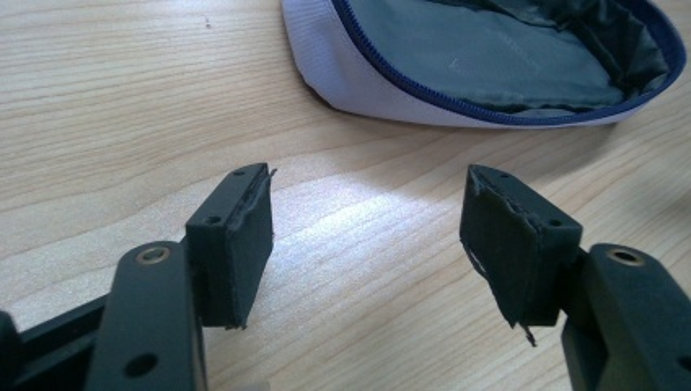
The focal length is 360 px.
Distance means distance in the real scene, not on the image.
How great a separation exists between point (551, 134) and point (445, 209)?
0.318 ft

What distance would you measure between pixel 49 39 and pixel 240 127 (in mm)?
81

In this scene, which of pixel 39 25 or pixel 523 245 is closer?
pixel 523 245

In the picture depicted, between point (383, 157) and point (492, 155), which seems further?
point (492, 155)

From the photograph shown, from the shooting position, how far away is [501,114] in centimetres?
14.4

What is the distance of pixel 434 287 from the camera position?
135 millimetres

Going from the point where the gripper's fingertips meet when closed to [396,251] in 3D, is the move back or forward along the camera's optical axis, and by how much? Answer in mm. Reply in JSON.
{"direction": "forward", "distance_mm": 30}

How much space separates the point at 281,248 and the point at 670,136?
0.28 m

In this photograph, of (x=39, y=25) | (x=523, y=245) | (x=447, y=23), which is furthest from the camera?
(x=447, y=23)

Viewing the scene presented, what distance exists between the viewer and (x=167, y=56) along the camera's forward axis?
151 millimetres

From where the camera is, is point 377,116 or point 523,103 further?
point 523,103

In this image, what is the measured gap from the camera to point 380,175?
153 mm

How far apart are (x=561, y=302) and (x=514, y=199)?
0.081 feet

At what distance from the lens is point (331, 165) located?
0.486ft

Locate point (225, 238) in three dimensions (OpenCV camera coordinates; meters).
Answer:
(-0.024, 0.008, 0.070)

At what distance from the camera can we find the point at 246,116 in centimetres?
14.8

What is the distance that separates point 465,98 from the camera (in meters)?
0.17

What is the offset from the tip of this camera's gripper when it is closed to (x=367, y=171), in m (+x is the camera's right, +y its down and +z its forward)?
(0.005, -0.006, 0.044)

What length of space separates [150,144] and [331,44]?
0.257 feet

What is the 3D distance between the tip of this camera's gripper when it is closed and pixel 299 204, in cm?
3.7

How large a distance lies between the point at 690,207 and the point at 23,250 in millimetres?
314

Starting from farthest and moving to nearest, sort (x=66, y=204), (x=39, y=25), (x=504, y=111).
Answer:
(x=504, y=111) > (x=39, y=25) > (x=66, y=204)

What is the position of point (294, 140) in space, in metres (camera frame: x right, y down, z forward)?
(-0.022, -0.023, 0.149)

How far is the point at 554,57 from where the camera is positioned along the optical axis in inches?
8.86

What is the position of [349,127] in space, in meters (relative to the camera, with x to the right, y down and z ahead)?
(0.002, -0.031, 0.161)

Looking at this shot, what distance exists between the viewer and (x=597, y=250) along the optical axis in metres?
0.07

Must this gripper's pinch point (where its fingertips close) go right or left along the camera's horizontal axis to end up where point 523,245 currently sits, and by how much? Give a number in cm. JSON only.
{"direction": "right", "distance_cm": 3.5}
